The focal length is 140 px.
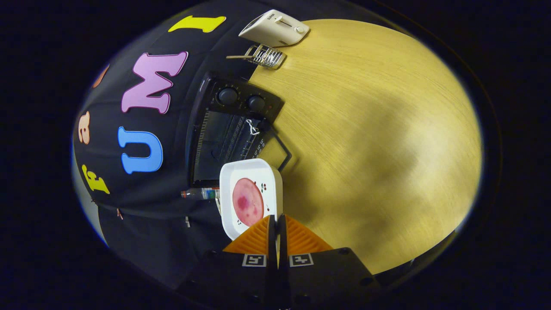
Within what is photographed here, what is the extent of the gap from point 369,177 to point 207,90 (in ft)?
0.97

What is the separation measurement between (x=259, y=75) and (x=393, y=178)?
48.7 cm

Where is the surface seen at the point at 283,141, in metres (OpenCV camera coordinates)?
(0.009, -0.034, 0.280)

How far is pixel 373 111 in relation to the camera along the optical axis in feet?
0.51

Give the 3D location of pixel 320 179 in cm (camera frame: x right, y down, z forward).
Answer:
(6.6, 4.2, 21.1)

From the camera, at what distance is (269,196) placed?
6.16 inches

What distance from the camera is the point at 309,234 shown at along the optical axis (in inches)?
3.77

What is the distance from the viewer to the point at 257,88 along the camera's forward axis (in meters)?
0.24

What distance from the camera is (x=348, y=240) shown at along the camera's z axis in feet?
0.51

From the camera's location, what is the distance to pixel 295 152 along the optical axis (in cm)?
25.6

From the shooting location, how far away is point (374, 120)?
6.11 inches

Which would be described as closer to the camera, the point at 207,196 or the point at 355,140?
the point at 355,140

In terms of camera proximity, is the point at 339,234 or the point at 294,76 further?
the point at 294,76

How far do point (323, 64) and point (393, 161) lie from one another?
0.25 m

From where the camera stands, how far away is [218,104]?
217 mm

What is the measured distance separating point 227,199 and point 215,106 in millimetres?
193

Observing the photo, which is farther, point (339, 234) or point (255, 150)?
point (255, 150)
